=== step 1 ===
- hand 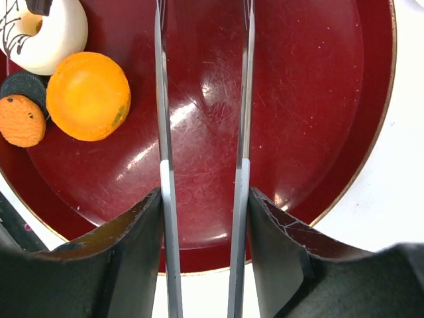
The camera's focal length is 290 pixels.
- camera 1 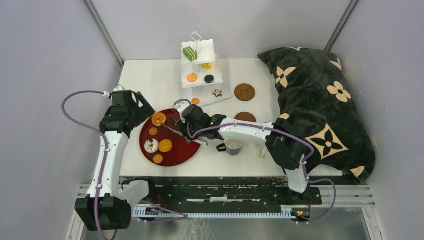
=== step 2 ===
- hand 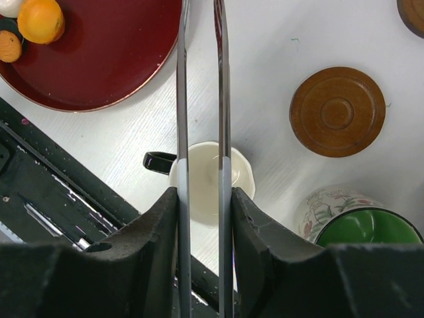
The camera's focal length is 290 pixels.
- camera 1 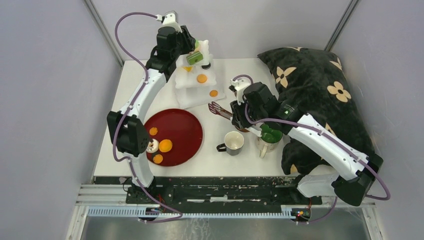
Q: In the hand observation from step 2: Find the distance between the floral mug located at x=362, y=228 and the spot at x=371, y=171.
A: 3.8 in
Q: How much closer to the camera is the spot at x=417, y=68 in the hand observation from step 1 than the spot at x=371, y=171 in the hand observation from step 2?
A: 6.3 in
